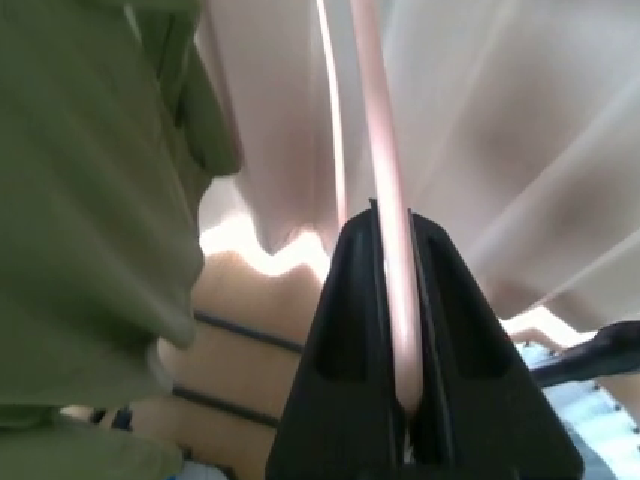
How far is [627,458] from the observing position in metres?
0.62

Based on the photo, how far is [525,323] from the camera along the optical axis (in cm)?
101.0

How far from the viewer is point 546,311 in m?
0.98

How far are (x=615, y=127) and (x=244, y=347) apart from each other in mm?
751

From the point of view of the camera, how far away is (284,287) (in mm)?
1035

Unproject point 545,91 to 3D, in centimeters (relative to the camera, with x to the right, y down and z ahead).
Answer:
(24.0, -15.8, 50.7)

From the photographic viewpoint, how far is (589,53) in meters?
0.45

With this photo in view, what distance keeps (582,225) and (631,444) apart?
30.4 centimetres

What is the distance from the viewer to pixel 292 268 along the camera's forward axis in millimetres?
1047

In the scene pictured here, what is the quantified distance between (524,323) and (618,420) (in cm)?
41.7

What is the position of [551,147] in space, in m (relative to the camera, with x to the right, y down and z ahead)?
(0.279, -0.112, 0.574)

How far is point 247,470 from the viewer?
0.92 metres

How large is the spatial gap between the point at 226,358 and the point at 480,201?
22.72 inches

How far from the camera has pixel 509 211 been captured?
28.25 inches

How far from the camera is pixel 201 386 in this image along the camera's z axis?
0.96 m

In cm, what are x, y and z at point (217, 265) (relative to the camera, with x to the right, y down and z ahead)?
(-21.2, 5.3, 103.4)
